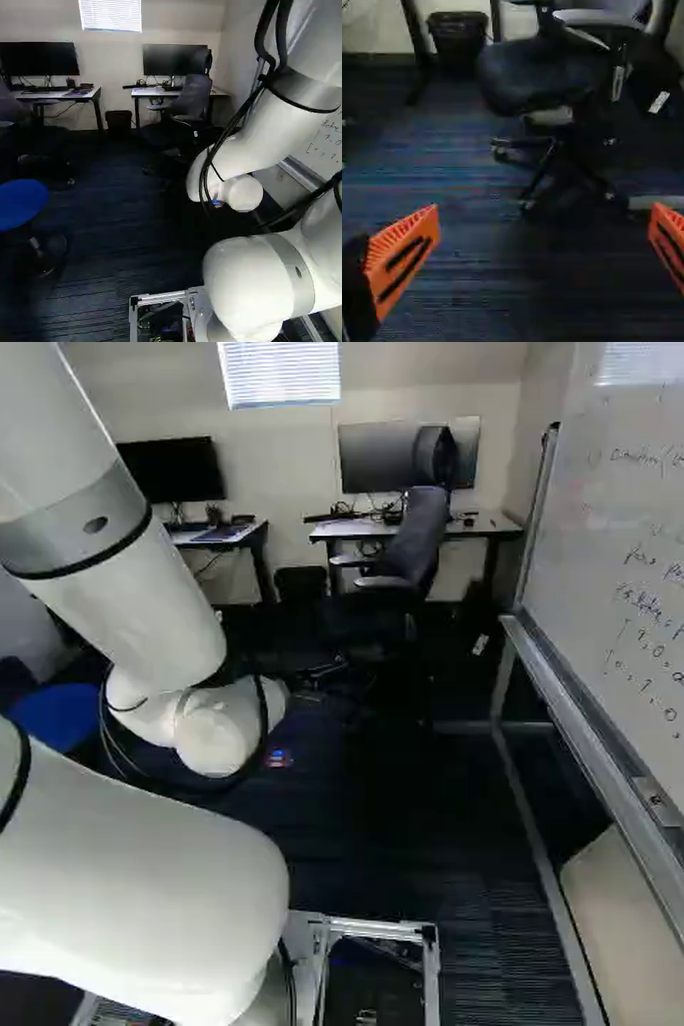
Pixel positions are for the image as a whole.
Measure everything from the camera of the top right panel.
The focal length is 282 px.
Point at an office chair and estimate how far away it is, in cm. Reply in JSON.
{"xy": [557, 64], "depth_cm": 100.8}
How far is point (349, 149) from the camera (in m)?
1.455
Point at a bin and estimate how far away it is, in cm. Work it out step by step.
Location: (458, 39)
Edges: (457, 12), (457, 77)
Apparent span = 77 - 12 = 65 px
Actual span: about 42.9 cm
Distance from the camera = focal length * actual span / apparent span = 282 * 42.9 / 65 = 186.1 cm
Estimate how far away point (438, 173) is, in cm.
134.0
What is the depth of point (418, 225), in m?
0.164
